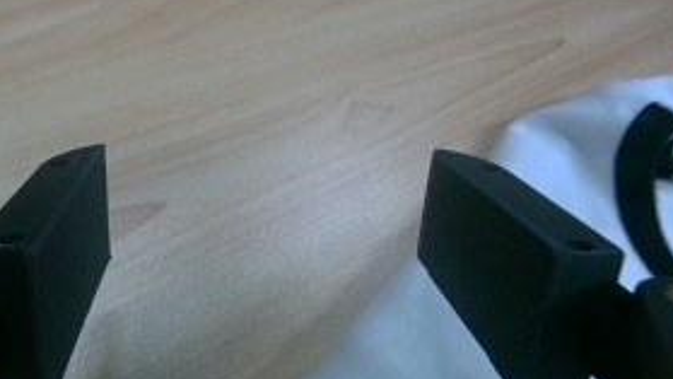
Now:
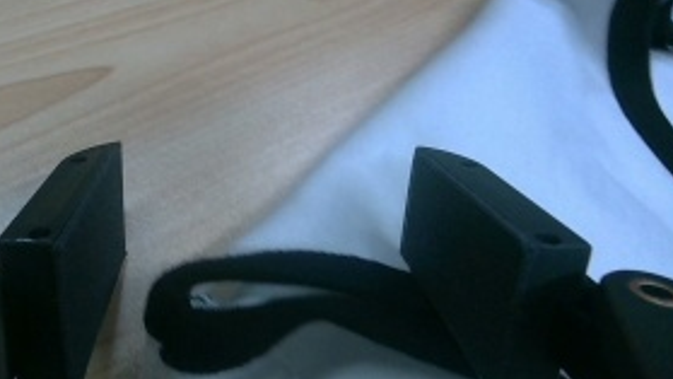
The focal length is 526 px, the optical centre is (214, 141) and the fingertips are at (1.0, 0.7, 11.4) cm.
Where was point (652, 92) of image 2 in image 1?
[658, 228]
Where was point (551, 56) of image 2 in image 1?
[563, 195]
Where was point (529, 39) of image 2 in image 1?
[542, 175]
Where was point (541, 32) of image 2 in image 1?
[552, 170]
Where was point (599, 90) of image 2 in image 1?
[608, 227]
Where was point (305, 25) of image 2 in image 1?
[342, 157]
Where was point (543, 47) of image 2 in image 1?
[555, 183]
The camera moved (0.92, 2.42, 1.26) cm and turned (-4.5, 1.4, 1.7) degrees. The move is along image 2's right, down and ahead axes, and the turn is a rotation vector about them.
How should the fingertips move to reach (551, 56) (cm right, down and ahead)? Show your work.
Same point in image 1: (563, 195)
Lens distortion: small
Without the rotation = (563, 195) rotated by (4.5, -1.4, -1.7) degrees = (544, 143)
Disparity in y = 143 - 56 = 87 px
Pixels from centre = 143 - 141 = 2 px
Depth = (focal length * move down - pixels from centre * move ahead) / disparity = (526 * 2.42 - 2 * 1.26) / 87 = (1272.92 - 2.52) / 87 = 1270.4 / 87 = 14.6 cm
Right of the camera = (x - centre x) * depth / focal length = (551 - 214) * 14.6 / 526 = 9.4 cm
Down from the camera = (y - centre y) * depth / focal length = (56 - 141) * 14.6 / 526 = -2.4 cm
From the fingertips = (right, down, depth) - fingertips = (9.4, -2.4, 14.6) - (1.0, 0.7, 11.4) = (8.4, -3.1, 3.2) cm
Would closing now pinch that exact spot? no
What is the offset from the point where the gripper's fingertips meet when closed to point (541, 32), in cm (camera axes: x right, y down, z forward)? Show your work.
Same point in image 1: (552, 170)
Lens distortion: small
Without the rotation = (552, 170) rotated by (4.5, -1.4, -1.7) degrees = (534, 119)
Disparity in y = 119 - 32 = 87 px
Pixels from centre = 119 - 141 = -22 px
Depth = (focal length * move down - pixels from centre * move ahead) / disparity = (526 * 2.42 - (-22) * 1.26) / 87 = (1272.92 - (-27.72)) / 87 = 1300.64 / 87 = 14.9 cm
Right of the camera = (x - centre x) * depth / focal length = (541 - 214) * 14.9 / 526 = 9.3 cm
Down from the camera = (y - centre y) * depth / focal length = (32 - 141) * 14.9 / 526 = -3.1 cm
From the fingertips = (right, down, depth) - fingertips = (9.3, -3.1, 14.9) - (1.0, 0.7, 11.4) = (8.3, -3.8, 3.5) cm
Would closing now pinch that exact spot? no
